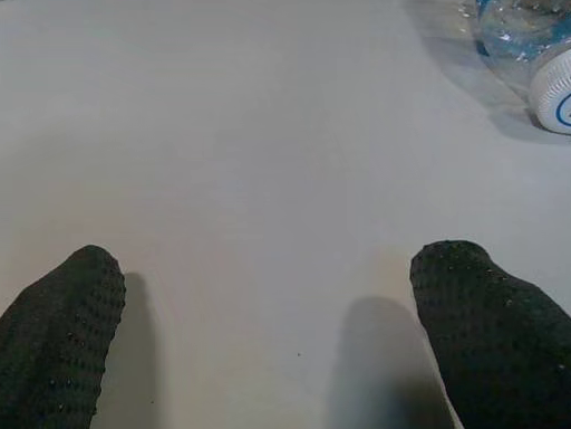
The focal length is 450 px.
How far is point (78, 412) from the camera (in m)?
0.073
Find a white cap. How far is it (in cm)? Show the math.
Pixel: (557, 85)
Edge pixels: (555, 57), (555, 131)
Apparent span = 131 − 57 = 74 px
Physical span ≈ 2.6 cm
Depth = focal length × physical span ÷ apparent span = 450 × 2.6 ÷ 74 = 15.8 cm
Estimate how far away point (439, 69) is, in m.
0.194
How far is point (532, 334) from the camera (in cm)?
6.3
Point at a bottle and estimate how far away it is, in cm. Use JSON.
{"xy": [530, 5], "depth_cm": 18.7}
